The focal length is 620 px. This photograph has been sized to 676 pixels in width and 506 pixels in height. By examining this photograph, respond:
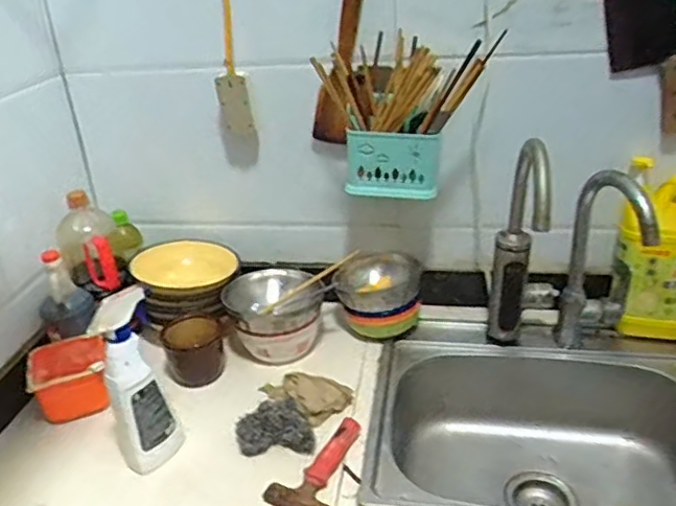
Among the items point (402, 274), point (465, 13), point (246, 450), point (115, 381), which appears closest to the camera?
point (115, 381)

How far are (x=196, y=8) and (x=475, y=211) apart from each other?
59.8 cm

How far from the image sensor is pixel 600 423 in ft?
3.551

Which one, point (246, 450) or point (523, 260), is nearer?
point (246, 450)

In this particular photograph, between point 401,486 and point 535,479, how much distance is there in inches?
12.80

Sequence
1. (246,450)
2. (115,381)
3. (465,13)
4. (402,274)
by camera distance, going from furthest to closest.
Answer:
(402,274)
(465,13)
(246,450)
(115,381)

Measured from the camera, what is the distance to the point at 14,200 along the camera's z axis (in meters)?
0.993

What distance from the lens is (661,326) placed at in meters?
1.053

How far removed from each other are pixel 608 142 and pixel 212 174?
2.503ft

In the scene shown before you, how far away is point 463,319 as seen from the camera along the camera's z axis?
3.794 ft

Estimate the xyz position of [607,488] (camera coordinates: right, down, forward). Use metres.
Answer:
(0.448, 0.392, 1.058)

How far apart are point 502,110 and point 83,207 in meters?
0.769

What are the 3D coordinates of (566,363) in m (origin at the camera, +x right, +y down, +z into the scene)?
(0.384, 0.185, 1.062)

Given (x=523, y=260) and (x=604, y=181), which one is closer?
(x=604, y=181)

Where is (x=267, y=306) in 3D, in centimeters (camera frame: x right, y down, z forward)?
(-12.3, 9.4, 109.4)

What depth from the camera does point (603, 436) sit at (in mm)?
1082

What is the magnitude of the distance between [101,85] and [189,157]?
0.647 ft

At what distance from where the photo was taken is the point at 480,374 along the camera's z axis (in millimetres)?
1094

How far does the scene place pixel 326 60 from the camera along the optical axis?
0.917 m

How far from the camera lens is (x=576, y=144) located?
1.236 m

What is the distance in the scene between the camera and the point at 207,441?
3.060ft

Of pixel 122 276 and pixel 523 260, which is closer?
pixel 523 260

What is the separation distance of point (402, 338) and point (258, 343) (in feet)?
0.865
